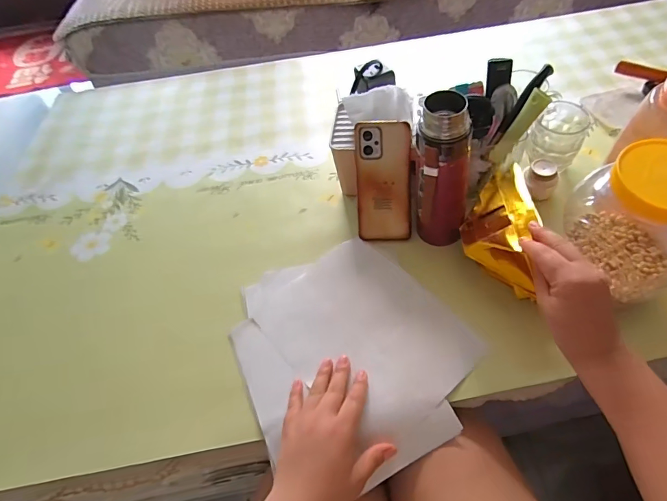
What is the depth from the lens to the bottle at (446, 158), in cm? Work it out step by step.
Edge pixels: (444, 90), (442, 246)
True span parallel to the image plane ≈ 19.2 cm
Span in pixels = √((444 − 442)² + (246 − 90)²) = 156 px
Focal length ≈ 420 px
Distance = focal length × true span ÷ span in pixels = 420 × 19.2 ÷ 156 = 51.7 cm
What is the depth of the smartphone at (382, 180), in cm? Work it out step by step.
Edge pixels: (382, 121), (382, 240)
True span parallel to the image plane ≈ 16.5 cm
Span in pixels = 240 − 121 = 119 px
Distance = focal length × true span ÷ span in pixels = 420 × 16.5 ÷ 119 = 58.2 cm
